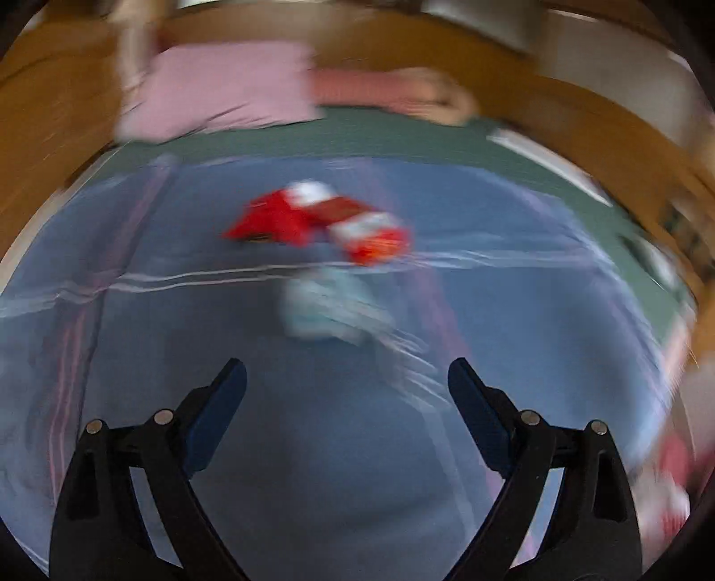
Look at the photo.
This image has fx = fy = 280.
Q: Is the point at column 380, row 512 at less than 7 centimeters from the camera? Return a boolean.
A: false
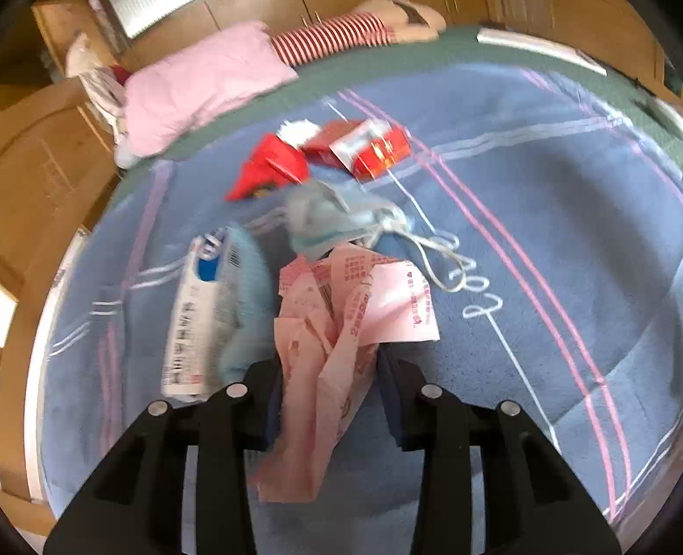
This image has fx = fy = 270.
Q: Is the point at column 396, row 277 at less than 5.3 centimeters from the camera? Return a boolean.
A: false
